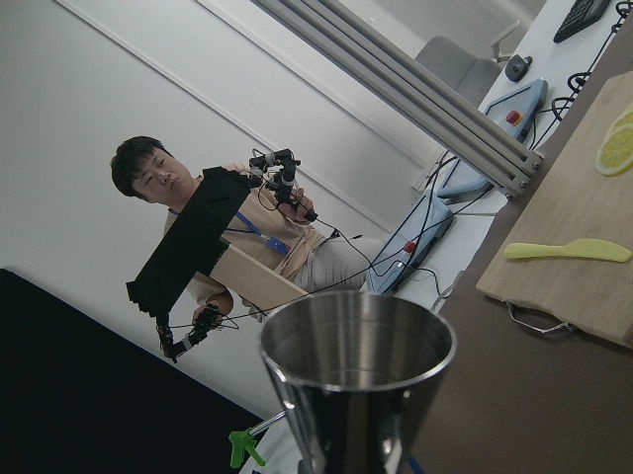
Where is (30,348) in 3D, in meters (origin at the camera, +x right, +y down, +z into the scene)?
(-1.397, 0.530, 2.233)

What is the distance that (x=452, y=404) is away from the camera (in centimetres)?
51.8

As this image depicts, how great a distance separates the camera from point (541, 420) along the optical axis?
0.400m

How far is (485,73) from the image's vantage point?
220.8 centimetres

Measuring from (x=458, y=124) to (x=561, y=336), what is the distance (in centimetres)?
31.5

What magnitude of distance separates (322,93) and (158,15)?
3.114 ft

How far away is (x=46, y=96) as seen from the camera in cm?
232.5

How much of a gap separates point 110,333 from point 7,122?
1179 mm

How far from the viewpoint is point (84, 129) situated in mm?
2364

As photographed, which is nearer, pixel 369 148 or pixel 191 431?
pixel 191 431

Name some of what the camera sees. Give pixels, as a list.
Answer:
- metal cup (357, 348)

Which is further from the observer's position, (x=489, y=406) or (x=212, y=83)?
(x=212, y=83)

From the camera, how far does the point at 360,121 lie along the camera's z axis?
262.7cm

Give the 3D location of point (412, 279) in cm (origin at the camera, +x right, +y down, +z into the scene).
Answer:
(22.4, 9.4, 107.4)

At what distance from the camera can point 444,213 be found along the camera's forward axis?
106.2 cm

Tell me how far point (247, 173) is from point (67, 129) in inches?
49.86

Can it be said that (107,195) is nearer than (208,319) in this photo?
No

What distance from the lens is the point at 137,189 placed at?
1.692 meters
